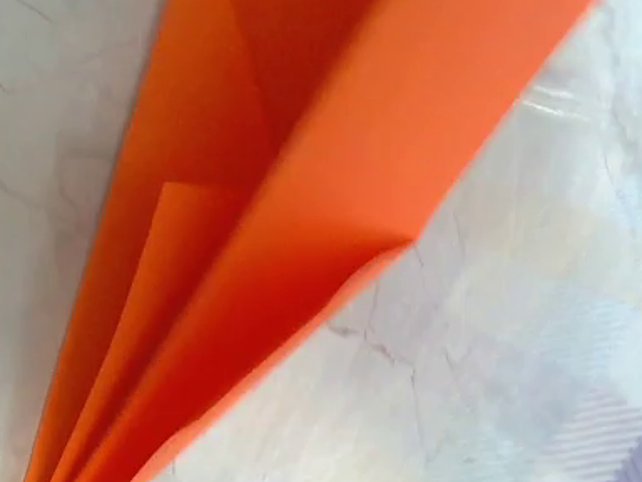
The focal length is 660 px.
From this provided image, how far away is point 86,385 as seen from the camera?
115 millimetres

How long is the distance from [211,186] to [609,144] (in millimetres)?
190

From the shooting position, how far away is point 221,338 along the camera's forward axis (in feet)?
0.420

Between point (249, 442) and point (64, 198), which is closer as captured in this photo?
point (64, 198)

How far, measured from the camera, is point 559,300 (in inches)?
11.24

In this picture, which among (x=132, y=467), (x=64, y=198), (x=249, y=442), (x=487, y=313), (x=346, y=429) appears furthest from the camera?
(x=487, y=313)

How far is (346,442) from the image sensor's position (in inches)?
7.84

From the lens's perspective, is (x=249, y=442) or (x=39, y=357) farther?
(x=249, y=442)

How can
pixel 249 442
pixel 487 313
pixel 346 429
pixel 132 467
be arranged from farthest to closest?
pixel 487 313, pixel 346 429, pixel 249 442, pixel 132 467

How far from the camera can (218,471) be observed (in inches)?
6.18

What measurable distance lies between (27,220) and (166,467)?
71mm

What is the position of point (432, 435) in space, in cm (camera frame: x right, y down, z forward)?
(4.1, 7.2, 24.4)

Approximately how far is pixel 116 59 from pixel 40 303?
0.136ft

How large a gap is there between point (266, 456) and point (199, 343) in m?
0.061

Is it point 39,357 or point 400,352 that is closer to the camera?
point 39,357

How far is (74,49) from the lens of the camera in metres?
0.095

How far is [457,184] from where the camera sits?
0.189 meters

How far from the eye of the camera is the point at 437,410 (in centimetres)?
23.9

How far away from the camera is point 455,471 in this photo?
0.906ft

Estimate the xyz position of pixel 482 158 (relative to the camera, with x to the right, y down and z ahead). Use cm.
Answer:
(4.5, -2.3, 19.4)

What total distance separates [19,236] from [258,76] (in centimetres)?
5.0

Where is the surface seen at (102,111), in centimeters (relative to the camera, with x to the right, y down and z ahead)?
(-3.4, -2.0, 10.2)

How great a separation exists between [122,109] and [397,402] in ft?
0.468
